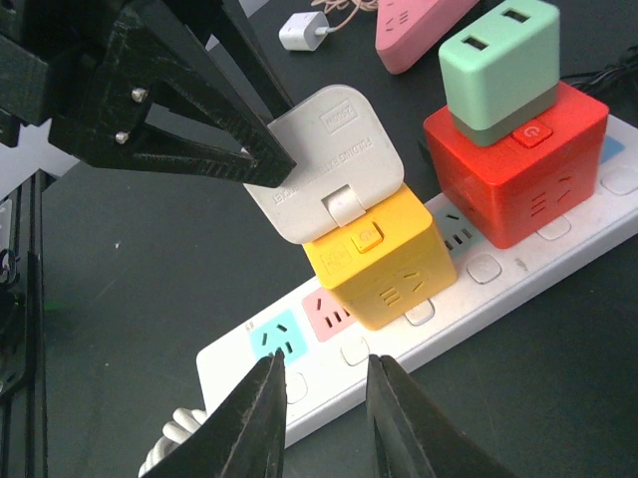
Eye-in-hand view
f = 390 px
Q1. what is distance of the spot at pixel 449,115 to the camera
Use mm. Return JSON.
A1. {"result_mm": 195}

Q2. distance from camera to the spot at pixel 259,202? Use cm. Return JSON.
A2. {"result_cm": 17.3}

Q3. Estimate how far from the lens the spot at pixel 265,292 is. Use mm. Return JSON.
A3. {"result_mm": 306}

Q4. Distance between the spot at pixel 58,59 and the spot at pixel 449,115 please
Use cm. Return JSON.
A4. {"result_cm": 16.5}

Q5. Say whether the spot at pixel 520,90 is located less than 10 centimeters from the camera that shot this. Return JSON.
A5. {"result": false}

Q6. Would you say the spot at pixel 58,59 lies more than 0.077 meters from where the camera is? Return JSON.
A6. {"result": true}

